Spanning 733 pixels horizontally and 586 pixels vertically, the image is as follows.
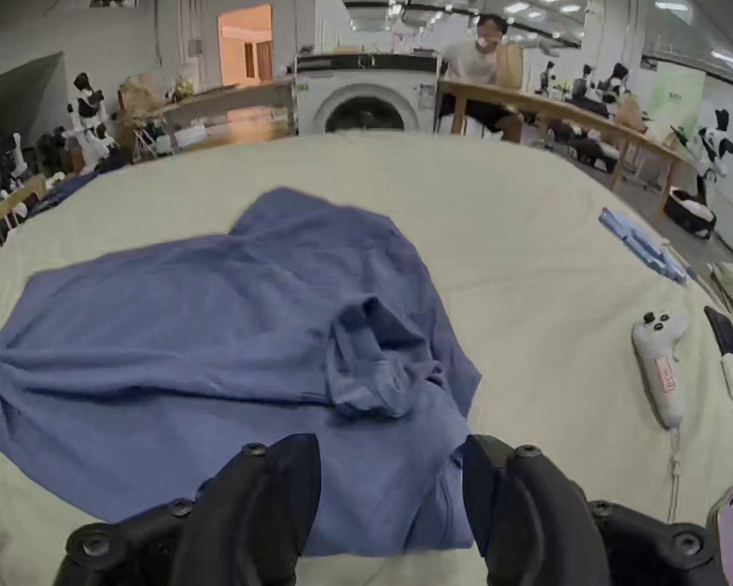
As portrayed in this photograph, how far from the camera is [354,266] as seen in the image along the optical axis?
275 mm

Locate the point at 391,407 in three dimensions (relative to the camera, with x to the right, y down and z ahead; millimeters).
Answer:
(14, 65, 159)

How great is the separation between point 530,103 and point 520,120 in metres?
0.87

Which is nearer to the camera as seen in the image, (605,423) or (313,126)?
(605,423)

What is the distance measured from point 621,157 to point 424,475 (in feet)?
8.66

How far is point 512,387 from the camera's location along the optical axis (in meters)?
0.19

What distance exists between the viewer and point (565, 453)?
0.15 m

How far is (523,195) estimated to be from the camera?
1.498ft

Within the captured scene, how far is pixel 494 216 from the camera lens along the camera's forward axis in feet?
1.26

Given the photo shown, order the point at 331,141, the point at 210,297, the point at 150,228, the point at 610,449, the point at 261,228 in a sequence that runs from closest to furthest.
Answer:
the point at 610,449
the point at 210,297
the point at 261,228
the point at 150,228
the point at 331,141

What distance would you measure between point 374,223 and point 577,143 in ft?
13.61

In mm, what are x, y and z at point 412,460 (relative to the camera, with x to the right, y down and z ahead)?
(24, 91, 143)

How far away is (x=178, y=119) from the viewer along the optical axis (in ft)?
3.93

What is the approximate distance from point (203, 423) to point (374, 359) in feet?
0.40

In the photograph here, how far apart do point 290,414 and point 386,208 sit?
0.30 m

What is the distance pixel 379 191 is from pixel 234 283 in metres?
0.27

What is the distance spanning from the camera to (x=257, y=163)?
58.2 cm

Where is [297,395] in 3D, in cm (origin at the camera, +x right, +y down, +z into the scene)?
(-4.4, 6.3, 17.4)

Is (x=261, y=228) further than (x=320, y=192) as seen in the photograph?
No

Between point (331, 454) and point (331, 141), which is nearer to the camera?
point (331, 454)

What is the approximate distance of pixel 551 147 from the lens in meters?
3.31

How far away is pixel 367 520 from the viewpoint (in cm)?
12.2

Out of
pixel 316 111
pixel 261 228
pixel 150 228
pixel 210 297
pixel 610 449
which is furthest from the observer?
pixel 316 111
